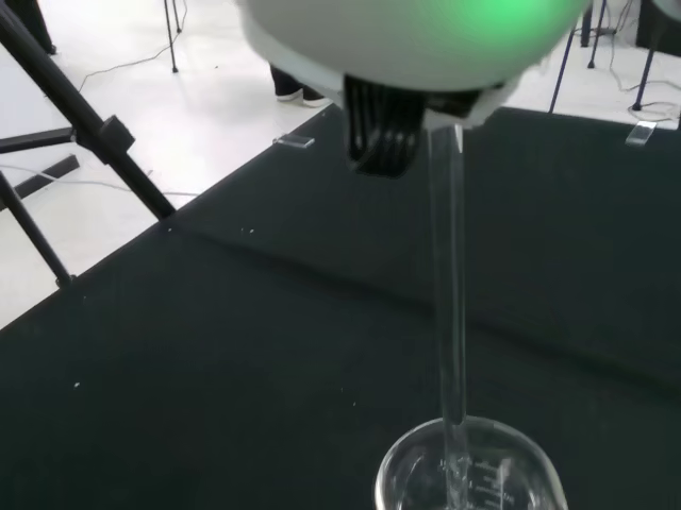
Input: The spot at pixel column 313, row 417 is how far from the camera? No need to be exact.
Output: about 0.4 metres
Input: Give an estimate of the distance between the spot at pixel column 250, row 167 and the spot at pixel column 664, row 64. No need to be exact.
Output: about 2.4 metres
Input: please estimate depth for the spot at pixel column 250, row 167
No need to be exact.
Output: about 0.7 metres
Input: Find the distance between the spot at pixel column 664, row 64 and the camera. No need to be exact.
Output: about 2.5 metres
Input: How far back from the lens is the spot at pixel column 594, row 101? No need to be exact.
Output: about 2.3 metres
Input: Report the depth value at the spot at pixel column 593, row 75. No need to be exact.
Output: about 2.5 metres
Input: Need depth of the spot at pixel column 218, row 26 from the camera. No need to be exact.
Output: about 3.5 metres
